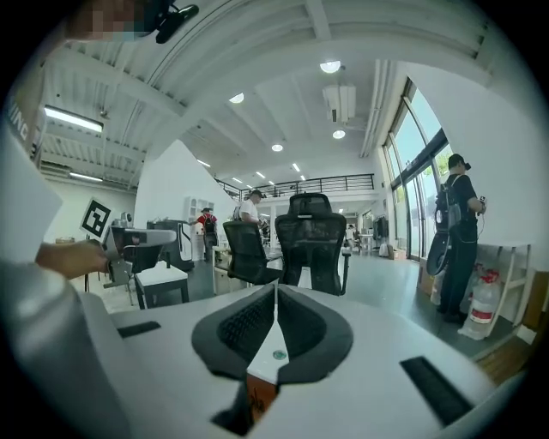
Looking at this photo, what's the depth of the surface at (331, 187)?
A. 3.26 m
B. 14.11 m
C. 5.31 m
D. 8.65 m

C

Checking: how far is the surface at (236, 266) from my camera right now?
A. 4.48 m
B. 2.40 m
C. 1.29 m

C

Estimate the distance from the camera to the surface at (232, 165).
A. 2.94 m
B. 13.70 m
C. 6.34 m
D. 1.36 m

C

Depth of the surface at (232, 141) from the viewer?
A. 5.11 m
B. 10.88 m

A

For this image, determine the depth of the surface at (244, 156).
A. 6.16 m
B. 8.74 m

A

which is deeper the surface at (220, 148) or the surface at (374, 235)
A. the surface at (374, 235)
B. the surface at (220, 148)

B

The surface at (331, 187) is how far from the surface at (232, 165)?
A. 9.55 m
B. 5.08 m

B

